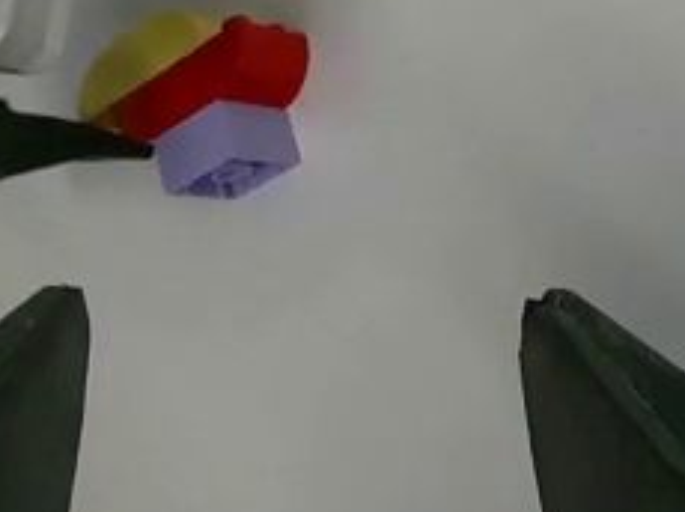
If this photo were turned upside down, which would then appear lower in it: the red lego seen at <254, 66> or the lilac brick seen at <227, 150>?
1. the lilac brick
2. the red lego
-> 2
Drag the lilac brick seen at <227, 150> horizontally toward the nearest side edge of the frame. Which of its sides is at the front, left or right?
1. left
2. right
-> 1
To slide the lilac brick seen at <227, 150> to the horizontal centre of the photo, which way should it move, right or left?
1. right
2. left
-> 1
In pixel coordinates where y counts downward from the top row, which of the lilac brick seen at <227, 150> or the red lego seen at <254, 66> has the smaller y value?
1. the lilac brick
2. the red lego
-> 2
